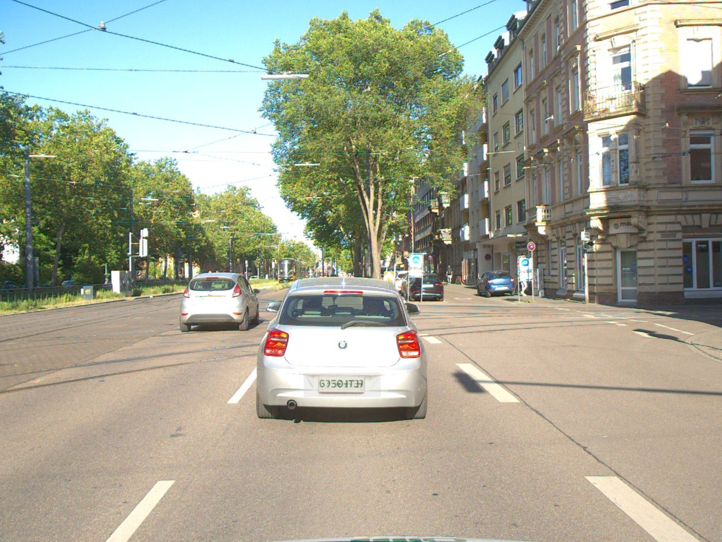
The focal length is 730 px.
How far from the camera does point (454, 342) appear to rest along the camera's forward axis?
14.7m

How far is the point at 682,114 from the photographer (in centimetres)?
3058

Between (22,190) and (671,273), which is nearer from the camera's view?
(671,273)

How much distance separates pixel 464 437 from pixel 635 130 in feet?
87.8

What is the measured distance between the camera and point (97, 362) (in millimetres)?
12346

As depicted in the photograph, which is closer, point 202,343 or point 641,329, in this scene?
point 202,343

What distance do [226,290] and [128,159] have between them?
212 ft

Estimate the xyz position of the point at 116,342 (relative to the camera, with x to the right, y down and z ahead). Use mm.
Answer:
(-5326, 1469, 15932)

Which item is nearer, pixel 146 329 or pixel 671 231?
pixel 146 329

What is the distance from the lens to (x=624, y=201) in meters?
30.5

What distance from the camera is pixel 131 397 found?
877 centimetres

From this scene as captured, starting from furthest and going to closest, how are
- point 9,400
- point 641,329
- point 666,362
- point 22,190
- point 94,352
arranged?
point 22,190, point 641,329, point 94,352, point 666,362, point 9,400

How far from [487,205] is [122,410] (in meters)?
54.3

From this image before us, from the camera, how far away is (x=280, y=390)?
260 inches

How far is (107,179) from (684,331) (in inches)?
2265

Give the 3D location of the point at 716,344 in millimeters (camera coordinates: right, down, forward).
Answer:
(7291, 1439, 14868)

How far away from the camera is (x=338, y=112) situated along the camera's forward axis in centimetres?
4321

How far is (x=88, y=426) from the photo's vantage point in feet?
23.9

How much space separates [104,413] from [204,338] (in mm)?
8690

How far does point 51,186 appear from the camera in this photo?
66.2m

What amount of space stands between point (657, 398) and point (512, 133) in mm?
41774

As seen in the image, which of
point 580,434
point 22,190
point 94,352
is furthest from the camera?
point 22,190

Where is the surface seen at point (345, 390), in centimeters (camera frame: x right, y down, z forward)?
(-14, 103, 658)
